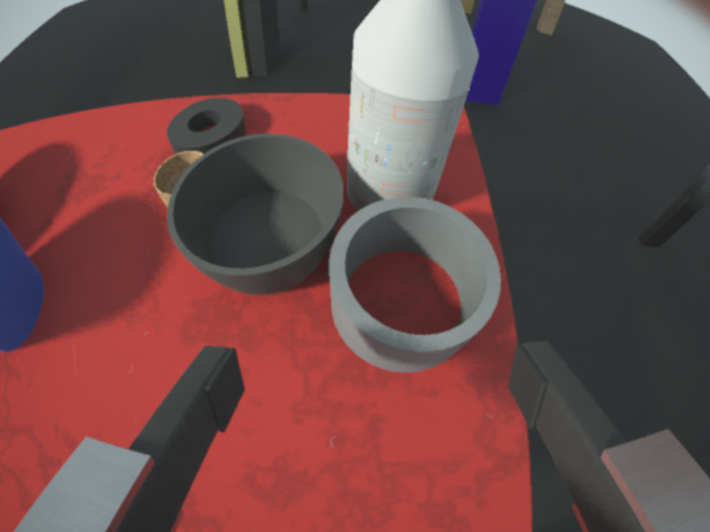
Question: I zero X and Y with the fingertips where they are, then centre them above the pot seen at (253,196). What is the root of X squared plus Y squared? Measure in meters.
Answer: roughly 0.13 m

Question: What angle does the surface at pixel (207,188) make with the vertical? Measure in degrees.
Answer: roughly 12°

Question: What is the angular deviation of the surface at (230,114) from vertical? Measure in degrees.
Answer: roughly 90°

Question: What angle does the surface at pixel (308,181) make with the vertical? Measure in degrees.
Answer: roughly 15°

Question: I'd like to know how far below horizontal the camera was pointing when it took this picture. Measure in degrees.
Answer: roughly 61°

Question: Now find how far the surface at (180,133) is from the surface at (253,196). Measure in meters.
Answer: roughly 0.10 m

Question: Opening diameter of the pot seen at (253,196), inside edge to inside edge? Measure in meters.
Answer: roughly 0.10 m

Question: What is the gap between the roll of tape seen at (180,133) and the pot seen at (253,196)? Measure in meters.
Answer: roughly 0.05 m

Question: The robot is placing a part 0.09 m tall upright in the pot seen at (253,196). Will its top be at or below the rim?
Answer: no

